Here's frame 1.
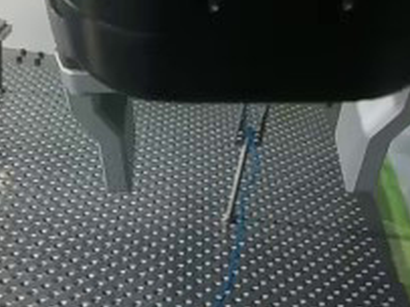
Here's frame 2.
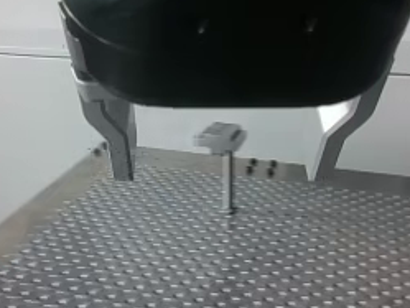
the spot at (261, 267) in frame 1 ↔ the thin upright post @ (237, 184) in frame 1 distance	101 millimetres.
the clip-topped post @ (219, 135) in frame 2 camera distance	529 millimetres.
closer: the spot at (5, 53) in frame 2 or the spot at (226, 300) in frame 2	The spot at (226, 300) in frame 2.
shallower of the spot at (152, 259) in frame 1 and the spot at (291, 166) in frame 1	The spot at (152, 259) in frame 1.
